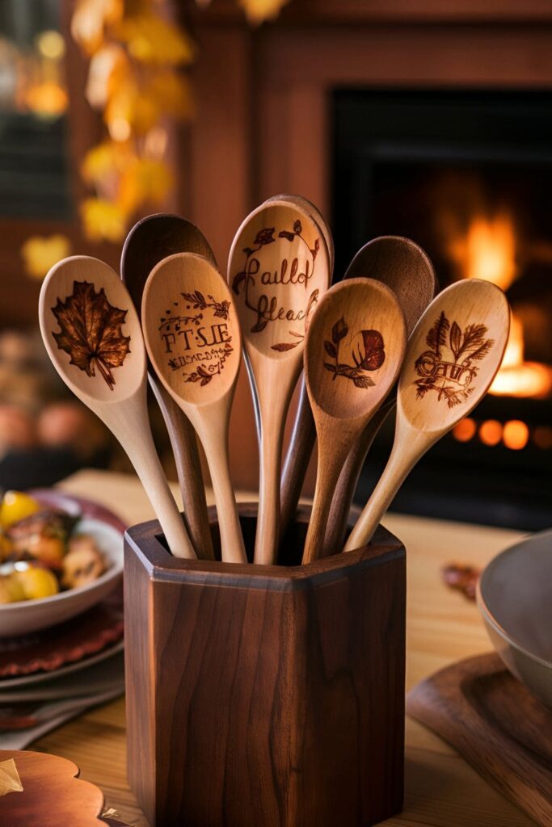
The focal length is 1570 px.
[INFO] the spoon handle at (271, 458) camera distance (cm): 94
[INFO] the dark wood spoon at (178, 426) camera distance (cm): 95
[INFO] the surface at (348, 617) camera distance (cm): 93
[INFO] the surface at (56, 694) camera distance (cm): 109
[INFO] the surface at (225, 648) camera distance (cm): 92
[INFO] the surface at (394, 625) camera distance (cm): 96
